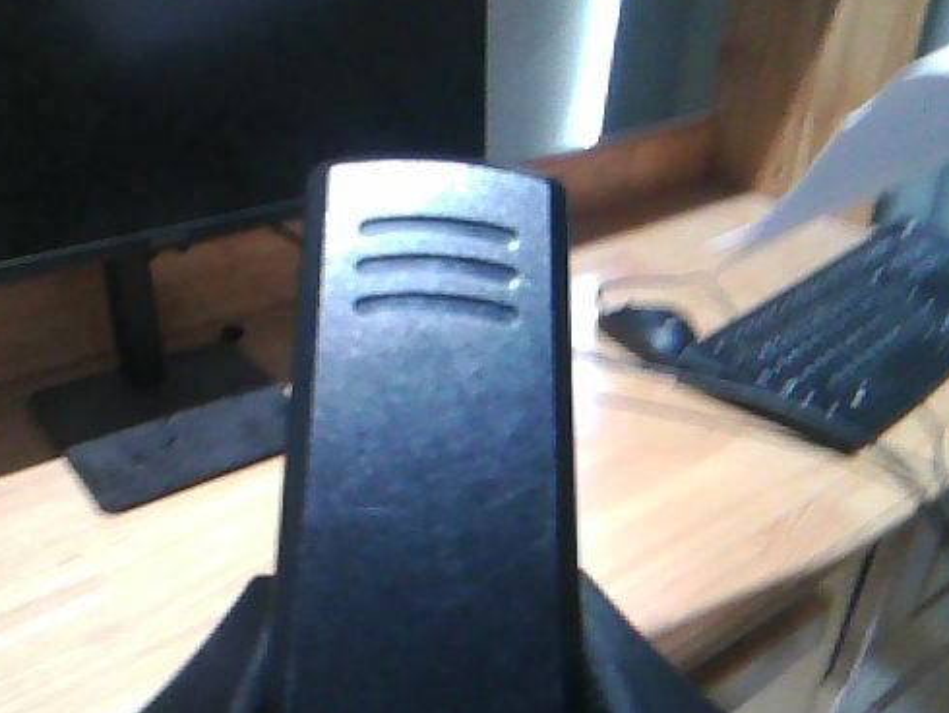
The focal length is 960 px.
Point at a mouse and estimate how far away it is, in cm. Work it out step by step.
Position in the image: (655, 334)
Edges: (631, 352), (661, 309)
Size in the image = sqrt((661 - 631)**2 + (352 - 309)**2) = 52 px
Real size ~ 4.4 cm
Distance = focal length * real size / size in the image = 960 * 4.4 / 52 = 81.2 cm
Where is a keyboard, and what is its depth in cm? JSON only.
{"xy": [839, 353], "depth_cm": 75.9}
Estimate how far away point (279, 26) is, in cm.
61.7
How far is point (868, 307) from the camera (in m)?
0.827
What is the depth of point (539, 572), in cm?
9.8
